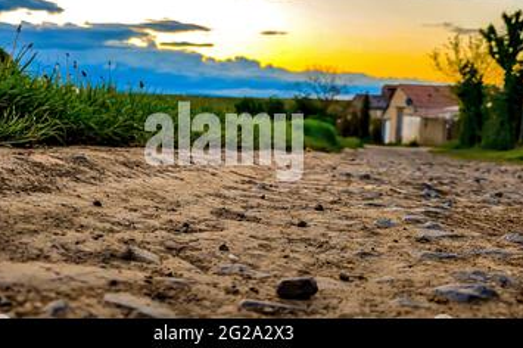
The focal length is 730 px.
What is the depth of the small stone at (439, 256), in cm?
414.8
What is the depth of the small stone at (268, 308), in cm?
282.8
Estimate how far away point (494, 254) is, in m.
4.355
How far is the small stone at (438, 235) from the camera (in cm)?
488.7
